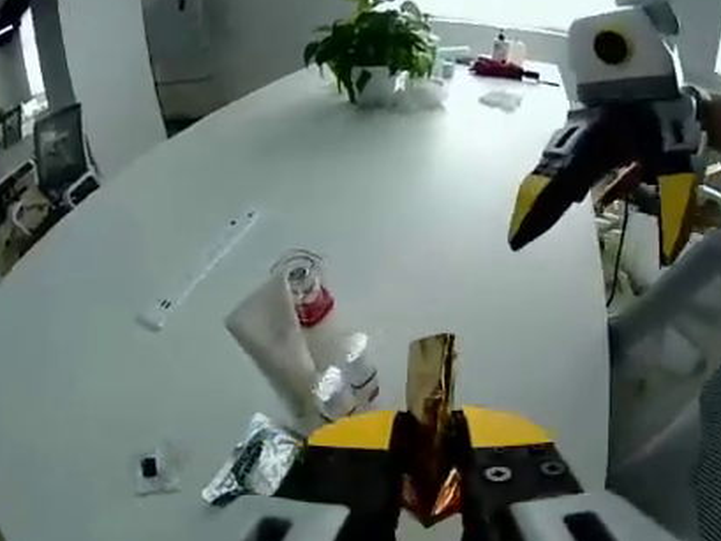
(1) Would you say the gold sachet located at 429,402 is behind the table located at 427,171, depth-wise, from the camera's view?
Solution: No.
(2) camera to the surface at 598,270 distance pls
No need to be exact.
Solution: 47 centimeters.
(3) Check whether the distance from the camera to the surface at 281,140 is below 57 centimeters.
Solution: No.
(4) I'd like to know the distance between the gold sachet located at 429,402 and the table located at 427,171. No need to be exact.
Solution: 65 centimeters.
